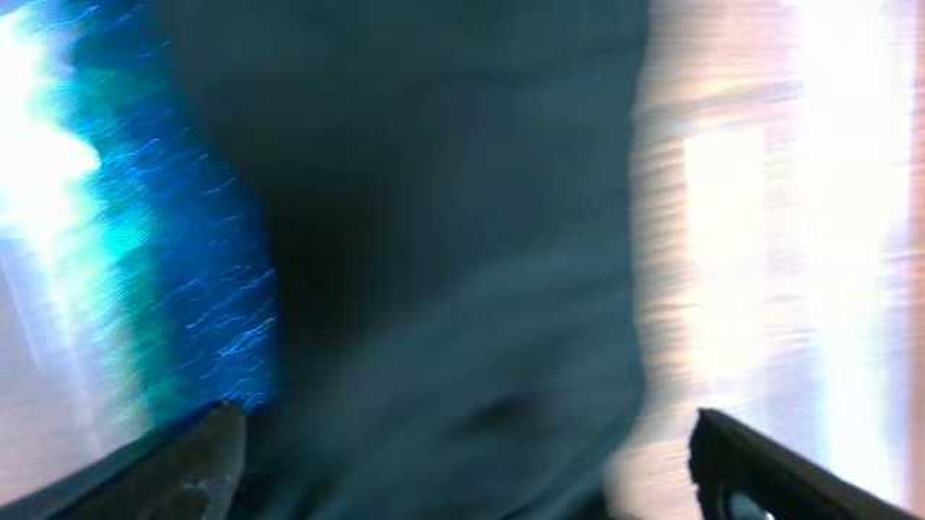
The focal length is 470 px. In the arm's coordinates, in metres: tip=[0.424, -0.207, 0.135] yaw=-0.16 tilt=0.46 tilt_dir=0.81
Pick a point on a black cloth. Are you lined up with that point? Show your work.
Black cloth: pixel (419, 120)
Where the gripper would land: (385, 308)
Offset right in the picture ~ 0.017 m
Offset up in the picture ~ 0.090 m
Picture right, in the arm's axes = (cos(yaw), sin(yaw)) = (cos(-0.16), sin(-0.16)) = (0.987, -0.159)
Picture up, in the arm's axes = (-sin(yaw), cos(yaw)) = (0.159, 0.987)
Move = offset right * picture right + offset up * picture up = 0.017 * (0.987, -0.159) + 0.090 * (0.159, 0.987) = (0.031, 0.086) m
New position = tip + move = (0.424, -0.207) + (0.031, 0.086) = (0.455, -0.121) m
Length of the move = sqrt(0.031**2 + 0.086**2) = 0.091 m
Lined up (within 0.02 m)? 0.091 >= 0.02, so no
